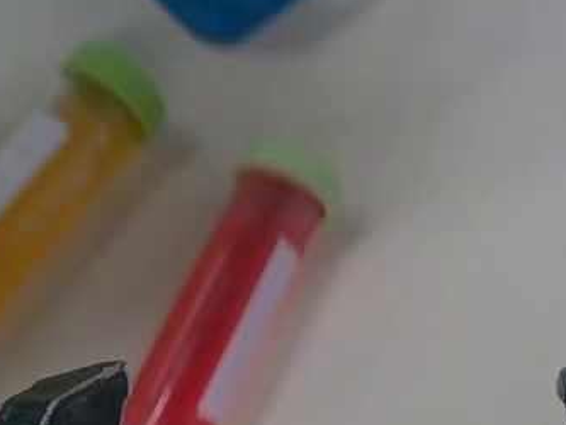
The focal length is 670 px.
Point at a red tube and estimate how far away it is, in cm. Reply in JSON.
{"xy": [196, 368], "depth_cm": 19.4}
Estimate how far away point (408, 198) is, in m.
0.24
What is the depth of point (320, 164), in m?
0.22
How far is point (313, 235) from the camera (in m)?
0.22
